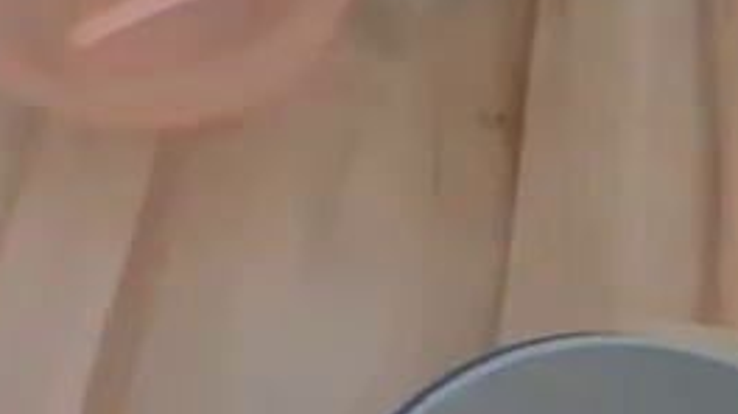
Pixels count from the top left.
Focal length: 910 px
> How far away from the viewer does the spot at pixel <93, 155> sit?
Looks like 36.0 centimetres.
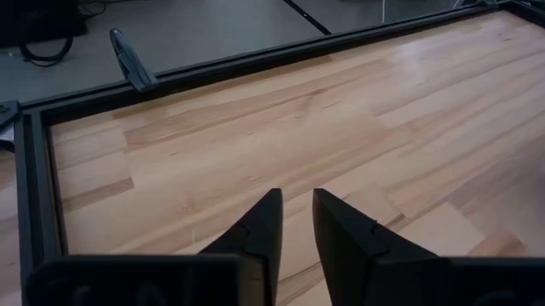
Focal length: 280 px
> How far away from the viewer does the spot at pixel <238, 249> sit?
Looks like 6.1 centimetres.
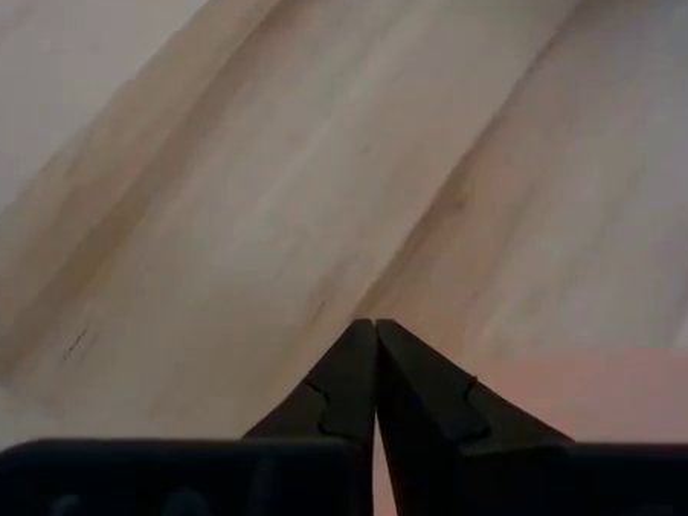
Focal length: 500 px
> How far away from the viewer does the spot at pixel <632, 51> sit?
Looks like 21.0 centimetres.
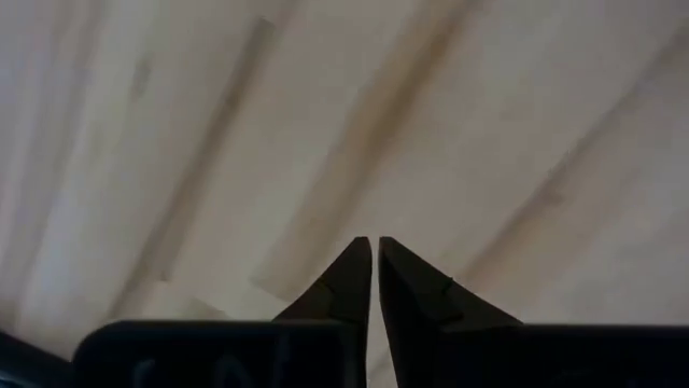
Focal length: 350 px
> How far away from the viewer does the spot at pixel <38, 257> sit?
Looks like 19.8 centimetres.
